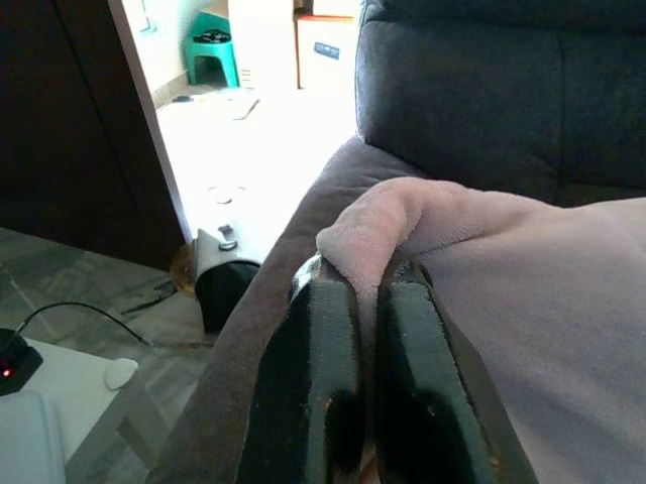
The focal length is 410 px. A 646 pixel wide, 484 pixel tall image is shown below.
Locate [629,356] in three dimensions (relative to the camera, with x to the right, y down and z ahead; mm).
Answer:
(66, 25, 89)

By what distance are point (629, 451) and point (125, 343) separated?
114.7cm

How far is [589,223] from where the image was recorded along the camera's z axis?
0.374 feet

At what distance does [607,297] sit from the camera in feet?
0.314

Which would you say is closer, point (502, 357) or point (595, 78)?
point (502, 357)

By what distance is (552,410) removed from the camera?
9.0cm

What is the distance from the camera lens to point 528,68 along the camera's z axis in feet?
1.827

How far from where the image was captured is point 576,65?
0.547 m

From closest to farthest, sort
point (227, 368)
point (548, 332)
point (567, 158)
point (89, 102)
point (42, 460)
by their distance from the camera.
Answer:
point (548, 332), point (227, 368), point (42, 460), point (567, 158), point (89, 102)

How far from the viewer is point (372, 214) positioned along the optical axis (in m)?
0.092

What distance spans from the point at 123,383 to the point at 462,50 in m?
0.686

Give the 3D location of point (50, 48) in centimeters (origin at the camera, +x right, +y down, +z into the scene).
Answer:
(-60.9, -42.5, 89.8)

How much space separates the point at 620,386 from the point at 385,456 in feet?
0.190

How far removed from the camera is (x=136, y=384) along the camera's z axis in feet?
2.058

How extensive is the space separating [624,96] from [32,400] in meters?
0.889

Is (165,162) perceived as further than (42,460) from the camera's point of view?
Yes

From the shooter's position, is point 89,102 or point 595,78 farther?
point 89,102

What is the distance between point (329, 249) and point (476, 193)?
5.9 cm

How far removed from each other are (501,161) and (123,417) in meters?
0.675

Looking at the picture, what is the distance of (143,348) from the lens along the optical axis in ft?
3.403

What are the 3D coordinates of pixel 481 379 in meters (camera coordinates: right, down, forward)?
(0.023, 0.021, 0.061)

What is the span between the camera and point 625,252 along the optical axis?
0.340 feet

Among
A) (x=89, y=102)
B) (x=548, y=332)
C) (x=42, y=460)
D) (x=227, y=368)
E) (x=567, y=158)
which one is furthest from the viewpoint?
(x=89, y=102)
